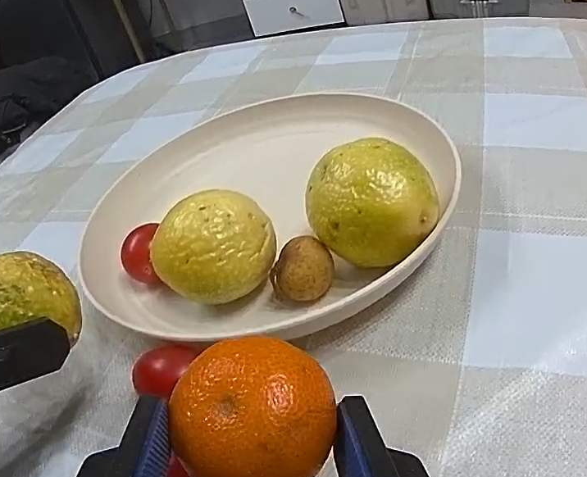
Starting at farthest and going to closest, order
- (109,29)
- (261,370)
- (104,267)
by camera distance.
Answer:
(109,29) > (104,267) > (261,370)

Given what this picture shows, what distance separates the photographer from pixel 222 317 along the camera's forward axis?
0.730 ft

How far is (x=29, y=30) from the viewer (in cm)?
241.0

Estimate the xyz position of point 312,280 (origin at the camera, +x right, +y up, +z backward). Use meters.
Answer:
(0.008, -0.017, -0.206)

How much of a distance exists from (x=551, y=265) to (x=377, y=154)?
0.306 feet

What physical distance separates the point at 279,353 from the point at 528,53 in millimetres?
391

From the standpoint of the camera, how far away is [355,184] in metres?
0.197

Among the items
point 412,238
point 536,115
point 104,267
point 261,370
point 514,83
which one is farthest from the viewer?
point 514,83

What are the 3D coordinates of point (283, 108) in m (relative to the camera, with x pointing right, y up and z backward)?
(-0.006, 0.089, -0.338)

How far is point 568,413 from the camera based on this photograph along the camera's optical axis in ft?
0.497

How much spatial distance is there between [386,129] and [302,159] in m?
0.055

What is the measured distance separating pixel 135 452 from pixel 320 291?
0.430 feet

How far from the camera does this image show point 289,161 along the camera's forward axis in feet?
1.023

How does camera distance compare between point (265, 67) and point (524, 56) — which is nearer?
point (524, 56)

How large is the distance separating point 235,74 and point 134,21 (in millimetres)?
2618

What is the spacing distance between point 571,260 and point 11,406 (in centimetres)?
27.6

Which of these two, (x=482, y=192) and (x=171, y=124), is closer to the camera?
(x=482, y=192)

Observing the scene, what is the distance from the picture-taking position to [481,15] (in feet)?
5.897

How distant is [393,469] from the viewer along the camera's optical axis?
0.281 feet

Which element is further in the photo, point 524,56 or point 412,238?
point 524,56

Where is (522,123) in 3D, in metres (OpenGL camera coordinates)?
(0.151, 0.078, -0.301)

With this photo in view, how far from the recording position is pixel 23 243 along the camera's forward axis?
327 mm

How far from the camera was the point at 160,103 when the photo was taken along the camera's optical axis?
1.515 ft
